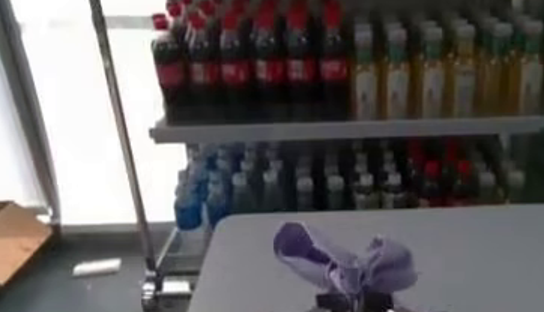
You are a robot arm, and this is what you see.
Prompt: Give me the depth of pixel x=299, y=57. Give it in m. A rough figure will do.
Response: 1.06

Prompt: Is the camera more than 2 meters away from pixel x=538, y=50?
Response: no

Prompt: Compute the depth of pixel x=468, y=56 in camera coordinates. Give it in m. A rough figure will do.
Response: 1.04

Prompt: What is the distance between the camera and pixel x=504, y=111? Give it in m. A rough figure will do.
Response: 1.07

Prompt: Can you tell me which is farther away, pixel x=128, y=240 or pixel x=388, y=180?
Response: pixel x=128, y=240

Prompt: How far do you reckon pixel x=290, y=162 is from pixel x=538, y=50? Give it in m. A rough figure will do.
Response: 0.63

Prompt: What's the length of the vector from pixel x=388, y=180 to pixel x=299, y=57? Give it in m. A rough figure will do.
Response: 0.35

